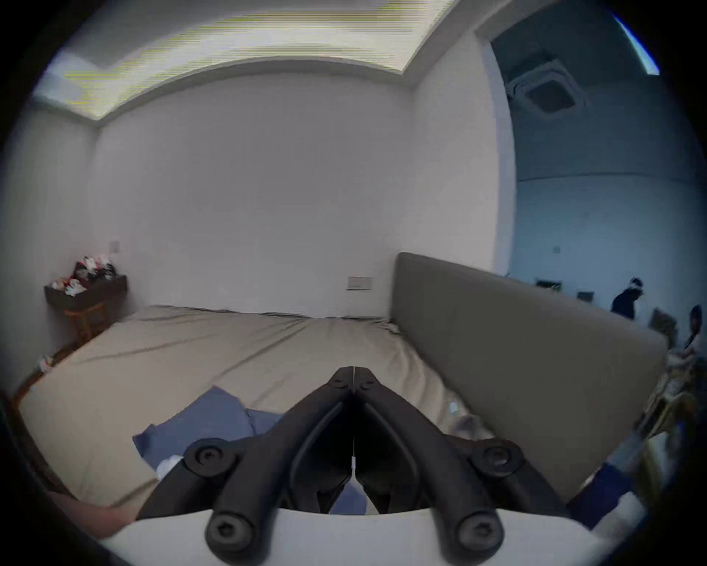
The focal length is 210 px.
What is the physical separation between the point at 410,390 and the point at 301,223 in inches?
45.08

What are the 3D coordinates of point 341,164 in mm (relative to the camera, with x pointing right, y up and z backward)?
(-76, 800, -1263)

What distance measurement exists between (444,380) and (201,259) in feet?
5.378

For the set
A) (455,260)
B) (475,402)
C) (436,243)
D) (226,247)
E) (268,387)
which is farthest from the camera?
(226,247)

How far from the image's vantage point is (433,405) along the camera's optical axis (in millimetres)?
668

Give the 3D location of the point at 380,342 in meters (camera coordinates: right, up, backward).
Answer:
(0.156, -0.341, -1.178)

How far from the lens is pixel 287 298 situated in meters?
1.408

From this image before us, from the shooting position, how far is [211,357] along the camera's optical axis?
79.9 centimetres

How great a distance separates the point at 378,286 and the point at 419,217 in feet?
1.851

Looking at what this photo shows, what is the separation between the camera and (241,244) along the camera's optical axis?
1258mm

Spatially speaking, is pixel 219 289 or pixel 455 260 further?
pixel 219 289

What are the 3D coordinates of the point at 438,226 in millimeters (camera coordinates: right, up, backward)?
(463, 310, -1050)

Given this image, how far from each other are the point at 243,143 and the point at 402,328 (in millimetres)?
1637

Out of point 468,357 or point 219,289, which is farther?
point 219,289

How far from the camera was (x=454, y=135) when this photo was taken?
82.4 cm

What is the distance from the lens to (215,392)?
0.601 m

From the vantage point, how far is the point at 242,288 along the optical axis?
1.327 metres

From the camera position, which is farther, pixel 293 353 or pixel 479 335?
pixel 293 353

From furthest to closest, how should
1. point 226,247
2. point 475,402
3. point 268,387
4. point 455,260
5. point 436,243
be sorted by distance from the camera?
point 226,247 > point 436,243 > point 455,260 > point 268,387 > point 475,402

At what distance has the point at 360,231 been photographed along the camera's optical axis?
1398 millimetres

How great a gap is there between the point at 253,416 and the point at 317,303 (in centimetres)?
96.4

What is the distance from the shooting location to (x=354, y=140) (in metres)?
1.234

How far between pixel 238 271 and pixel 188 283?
1.411 ft
